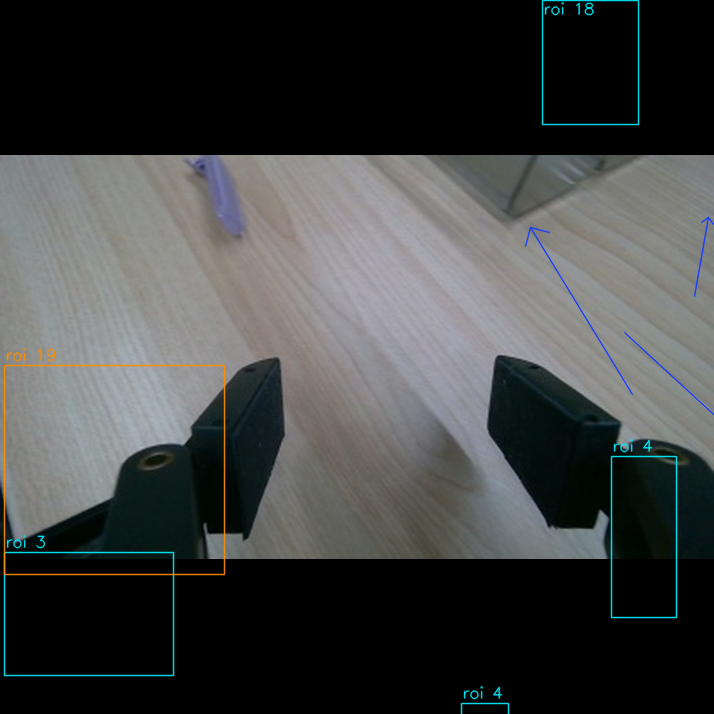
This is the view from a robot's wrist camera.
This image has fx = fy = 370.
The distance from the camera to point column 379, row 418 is 12 cm.
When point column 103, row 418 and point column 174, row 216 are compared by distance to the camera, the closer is point column 103, row 418.
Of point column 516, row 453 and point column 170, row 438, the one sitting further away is point column 170, row 438.
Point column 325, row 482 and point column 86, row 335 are 10 cm apart.
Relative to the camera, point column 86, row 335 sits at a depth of 13 cm.
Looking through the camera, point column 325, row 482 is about 11 cm away.
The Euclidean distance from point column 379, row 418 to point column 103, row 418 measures 9 cm.
